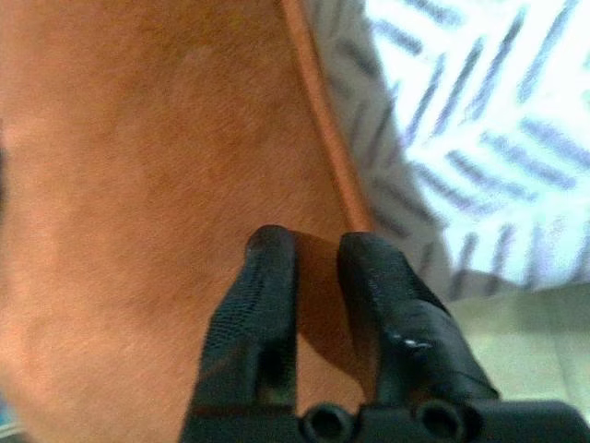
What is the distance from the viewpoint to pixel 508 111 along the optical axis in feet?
0.317

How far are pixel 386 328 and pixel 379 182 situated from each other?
5.6 centimetres

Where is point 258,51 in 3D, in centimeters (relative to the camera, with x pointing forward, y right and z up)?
(11.0, -1.1, 4.9)

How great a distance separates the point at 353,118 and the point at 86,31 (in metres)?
0.095

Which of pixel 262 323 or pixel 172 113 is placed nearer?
pixel 262 323

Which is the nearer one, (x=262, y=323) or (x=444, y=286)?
(x=262, y=323)

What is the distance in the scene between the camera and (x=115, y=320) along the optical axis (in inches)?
5.13

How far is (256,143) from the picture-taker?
0.364ft

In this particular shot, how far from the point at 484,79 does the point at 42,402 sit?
0.193 metres

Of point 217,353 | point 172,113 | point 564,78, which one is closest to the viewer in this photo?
point 217,353

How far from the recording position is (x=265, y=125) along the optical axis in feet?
0.362

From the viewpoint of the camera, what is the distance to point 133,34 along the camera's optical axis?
0.393ft

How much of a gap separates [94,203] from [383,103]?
102 mm

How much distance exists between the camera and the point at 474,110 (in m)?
0.102

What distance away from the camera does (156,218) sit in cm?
12.0

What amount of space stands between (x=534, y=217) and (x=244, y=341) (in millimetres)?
83

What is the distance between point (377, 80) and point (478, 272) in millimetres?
63

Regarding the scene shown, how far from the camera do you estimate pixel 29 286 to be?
5.82 inches

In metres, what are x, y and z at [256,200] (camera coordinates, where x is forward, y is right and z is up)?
(0.111, -0.012, 0.005)

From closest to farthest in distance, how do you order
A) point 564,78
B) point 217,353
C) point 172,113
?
point 217,353
point 564,78
point 172,113

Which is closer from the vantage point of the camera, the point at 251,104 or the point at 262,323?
the point at 262,323

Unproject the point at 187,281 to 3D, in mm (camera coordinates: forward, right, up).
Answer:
(117, -34, -20)

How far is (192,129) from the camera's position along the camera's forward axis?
0.115m
